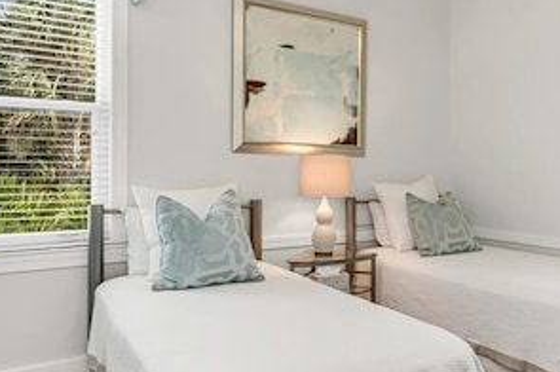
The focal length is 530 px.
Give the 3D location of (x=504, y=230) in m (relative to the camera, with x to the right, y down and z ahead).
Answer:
(1.61, 0.32, 3.61)

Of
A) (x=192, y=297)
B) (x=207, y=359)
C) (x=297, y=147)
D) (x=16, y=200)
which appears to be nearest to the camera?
(x=207, y=359)

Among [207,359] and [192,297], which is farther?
[192,297]

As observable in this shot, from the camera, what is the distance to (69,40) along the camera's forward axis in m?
2.99

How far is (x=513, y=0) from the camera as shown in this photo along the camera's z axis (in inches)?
138

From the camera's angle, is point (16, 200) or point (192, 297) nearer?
point (192, 297)

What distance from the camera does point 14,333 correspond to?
9.32 feet

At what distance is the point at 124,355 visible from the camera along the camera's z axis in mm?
1952

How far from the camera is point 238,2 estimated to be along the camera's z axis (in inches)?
129

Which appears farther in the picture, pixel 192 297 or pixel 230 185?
pixel 230 185

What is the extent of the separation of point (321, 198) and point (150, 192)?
1.07 m

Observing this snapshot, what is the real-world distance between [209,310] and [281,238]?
4.41 ft

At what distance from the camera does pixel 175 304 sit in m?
2.26

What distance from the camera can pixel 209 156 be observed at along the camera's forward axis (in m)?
3.26

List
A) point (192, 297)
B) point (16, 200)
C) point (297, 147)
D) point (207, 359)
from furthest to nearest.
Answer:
point (297, 147) > point (16, 200) > point (192, 297) > point (207, 359)

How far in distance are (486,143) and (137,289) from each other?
8.47 feet

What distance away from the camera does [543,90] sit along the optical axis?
10.8 feet

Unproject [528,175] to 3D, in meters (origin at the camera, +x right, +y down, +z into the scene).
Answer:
(1.70, -0.07, 3.41)

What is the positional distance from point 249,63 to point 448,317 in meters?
1.90

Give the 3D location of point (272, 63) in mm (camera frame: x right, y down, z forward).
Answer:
(-24, -767, 3401)

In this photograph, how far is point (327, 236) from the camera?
125 inches

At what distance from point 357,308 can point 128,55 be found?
1863mm

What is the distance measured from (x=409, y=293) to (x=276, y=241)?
0.90m
